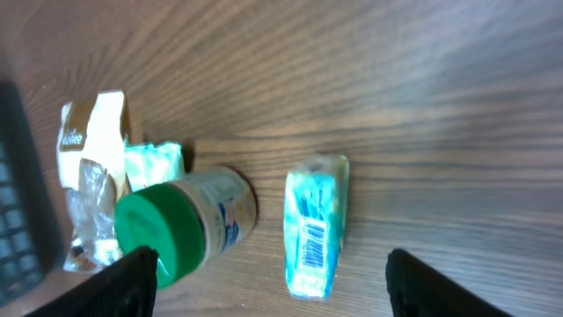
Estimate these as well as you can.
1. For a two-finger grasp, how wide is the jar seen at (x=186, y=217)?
I'd say 2.3 in.
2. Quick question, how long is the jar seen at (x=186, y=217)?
It comes to about 3.9 in.
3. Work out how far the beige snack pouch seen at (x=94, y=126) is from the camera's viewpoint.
About 12.0 in.
